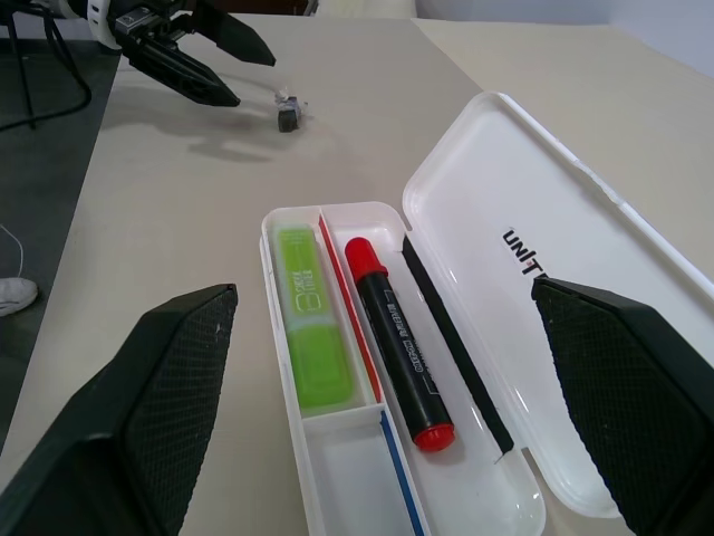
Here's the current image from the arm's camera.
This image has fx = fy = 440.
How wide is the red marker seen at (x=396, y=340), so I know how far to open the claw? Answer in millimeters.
17
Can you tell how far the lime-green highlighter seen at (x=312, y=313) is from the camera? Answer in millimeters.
222
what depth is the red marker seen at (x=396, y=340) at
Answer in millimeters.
221
